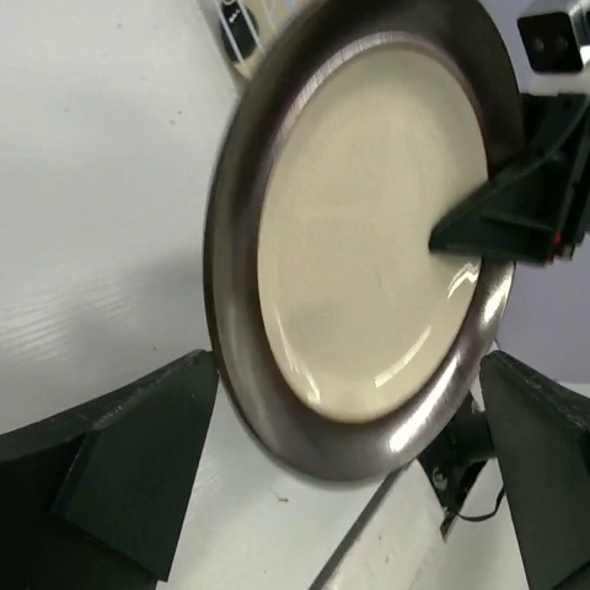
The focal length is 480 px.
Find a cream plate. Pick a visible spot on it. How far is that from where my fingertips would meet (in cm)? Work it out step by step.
Where the fingertips would meet: pixel (348, 354), depth ≈ 14.9 cm
Cream plate: pixel (365, 310), depth ≈ 23.3 cm
Ahead = object depth - fingertip depth = 23.3 - 14.9 = 8.4 cm
Right of the fingertips ≈ 0.5 cm
Down from the fingertips ≈ -1.2 cm
Distance = sqrt(ahead^2 + right^2 + down^2) = sqrt(8.4^2 + 0.5^2 + (-1.2)^2) = 8.5 cm
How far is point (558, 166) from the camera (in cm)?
28.0
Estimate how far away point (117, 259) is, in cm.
34.3
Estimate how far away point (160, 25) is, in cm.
46.0
